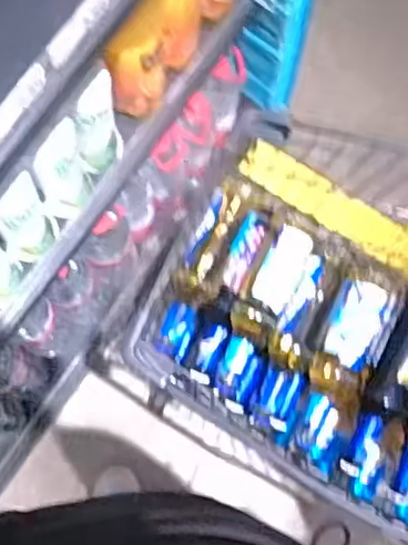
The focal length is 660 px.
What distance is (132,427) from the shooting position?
150.2 centimetres

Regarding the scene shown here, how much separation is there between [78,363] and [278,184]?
919 millimetres

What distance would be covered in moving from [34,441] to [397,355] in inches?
33.67

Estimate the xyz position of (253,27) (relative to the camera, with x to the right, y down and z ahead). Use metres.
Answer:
(0.088, -0.438, 1.202)

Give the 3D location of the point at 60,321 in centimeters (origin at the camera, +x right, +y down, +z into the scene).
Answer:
(-28.9, 10.0, 131.5)

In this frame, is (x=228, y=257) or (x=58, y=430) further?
(x=58, y=430)

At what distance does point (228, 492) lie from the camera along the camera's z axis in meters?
1.459

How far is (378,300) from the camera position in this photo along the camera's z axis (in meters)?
0.923

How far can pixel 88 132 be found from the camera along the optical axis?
0.894m

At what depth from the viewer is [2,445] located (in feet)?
4.081

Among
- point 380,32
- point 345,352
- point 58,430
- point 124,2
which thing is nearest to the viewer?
point 124,2

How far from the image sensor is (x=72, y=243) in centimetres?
102.7

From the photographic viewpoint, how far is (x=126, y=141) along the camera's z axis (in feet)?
3.405

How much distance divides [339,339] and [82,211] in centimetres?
42.8

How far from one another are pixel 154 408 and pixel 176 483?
6.91 inches

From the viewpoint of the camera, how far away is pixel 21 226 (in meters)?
0.926

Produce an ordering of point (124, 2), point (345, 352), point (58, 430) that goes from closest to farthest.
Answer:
1. point (124, 2)
2. point (345, 352)
3. point (58, 430)

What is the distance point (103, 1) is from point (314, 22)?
1.453 metres

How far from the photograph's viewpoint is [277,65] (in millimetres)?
1290

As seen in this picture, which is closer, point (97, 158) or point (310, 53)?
point (97, 158)

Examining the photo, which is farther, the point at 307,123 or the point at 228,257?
the point at 307,123

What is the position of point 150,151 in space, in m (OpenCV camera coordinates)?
(-0.091, -0.203, 1.113)

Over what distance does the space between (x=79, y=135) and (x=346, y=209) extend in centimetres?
116.6
